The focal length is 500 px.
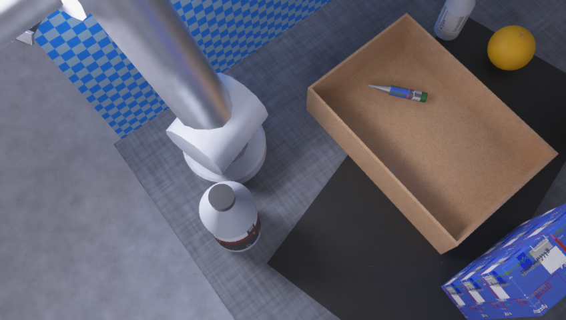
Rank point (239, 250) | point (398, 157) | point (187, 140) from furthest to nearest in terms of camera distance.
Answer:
point (398, 157), point (239, 250), point (187, 140)

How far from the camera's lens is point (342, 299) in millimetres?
708

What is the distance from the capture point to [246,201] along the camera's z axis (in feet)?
1.995

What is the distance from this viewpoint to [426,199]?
0.750 m

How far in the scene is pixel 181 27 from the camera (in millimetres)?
534

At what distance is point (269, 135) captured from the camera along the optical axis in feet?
2.601

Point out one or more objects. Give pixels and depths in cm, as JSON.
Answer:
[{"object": "marker", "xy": [402, 92], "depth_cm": 79.1}, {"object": "bottle", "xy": [231, 215], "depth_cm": 58.9}]

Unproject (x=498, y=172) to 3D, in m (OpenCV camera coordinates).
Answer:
(0.328, 0.019, 0.762)

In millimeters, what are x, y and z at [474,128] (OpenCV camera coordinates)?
(300, -50, 786)

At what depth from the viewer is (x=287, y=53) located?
84.0 centimetres

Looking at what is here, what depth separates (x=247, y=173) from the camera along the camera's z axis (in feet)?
2.427

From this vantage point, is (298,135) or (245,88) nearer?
(245,88)

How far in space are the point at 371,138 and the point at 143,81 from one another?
2.048 ft

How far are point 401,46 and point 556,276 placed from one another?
45.9 cm

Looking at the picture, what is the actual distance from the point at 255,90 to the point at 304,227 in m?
0.239

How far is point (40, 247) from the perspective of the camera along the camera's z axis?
151.4 cm

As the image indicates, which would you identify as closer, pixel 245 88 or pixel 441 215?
pixel 245 88

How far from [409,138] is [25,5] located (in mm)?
554
